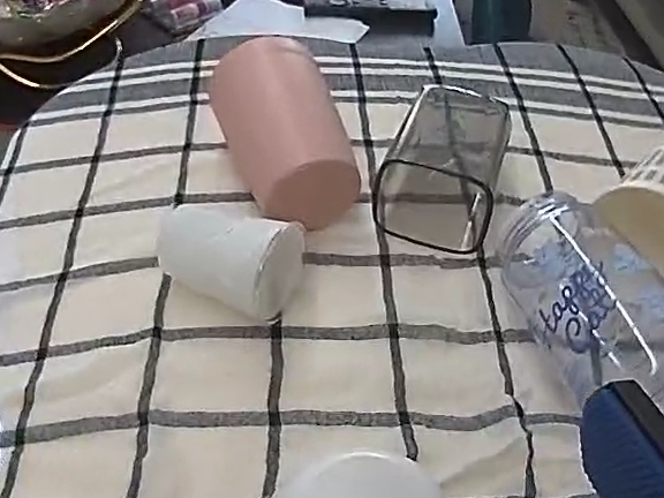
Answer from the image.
**Question:** Give your best guess for how wide the pink tumbler is. (Unit: metres)
**Answer:** 0.065 meters

**Question:** Quick question, how long is the pink tumbler (metres)?
**Answer:** 0.122 meters

**Question:** Who's farther from the camera here, the pink tumbler or the white cup at <653, 208>?
**Answer:** the pink tumbler

